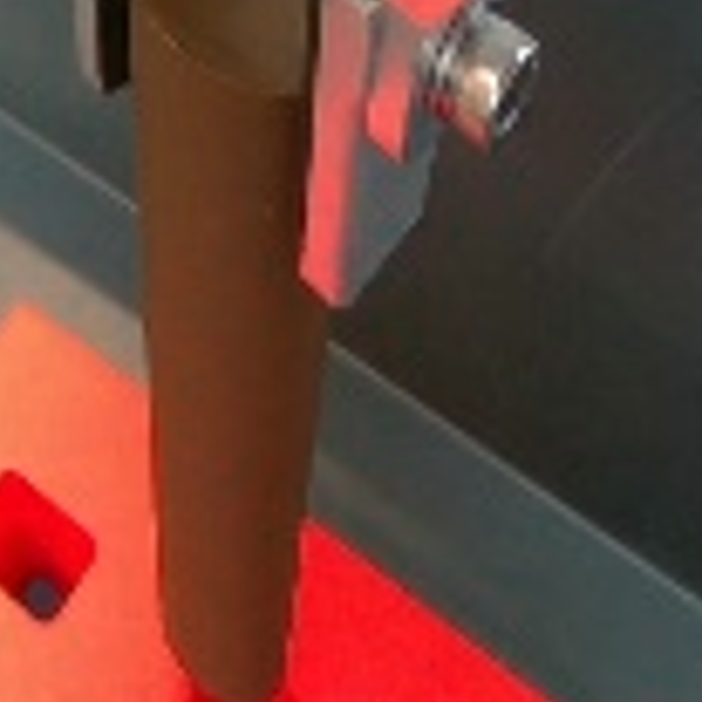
The picture puts pixel (221, 507) at a depth of 19.1 cm.
The picture puts pixel (303, 146) at a depth of 13.7 cm.
The picture puts pixel (228, 616) at a depth of 21.7 cm.
